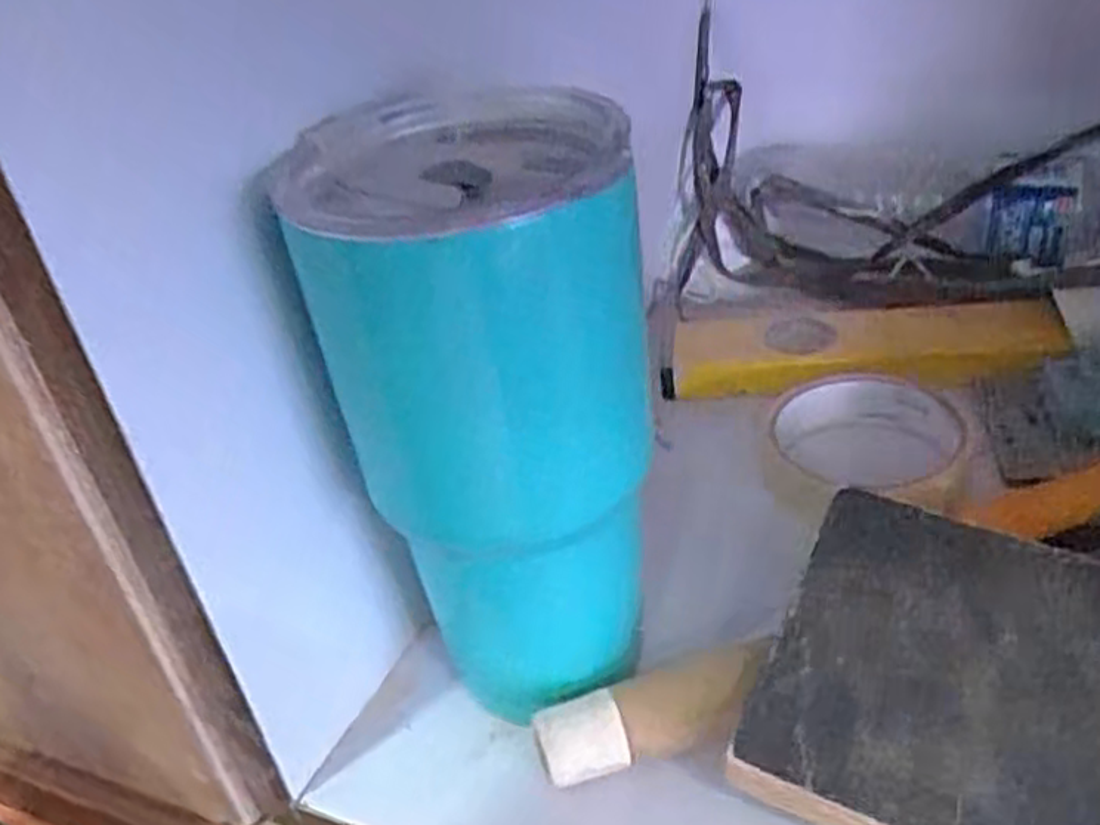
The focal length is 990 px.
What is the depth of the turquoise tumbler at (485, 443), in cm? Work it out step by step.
Edge pixels: (454, 91), (509, 721)
Real size ≈ 21.1 cm
Size in the image = √((509 − 454)² + (721 − 91)²) = 632 px
Distance from the camera = focal length × real size / size in the image = 990 × 21.1 / 632 = 33.1 cm
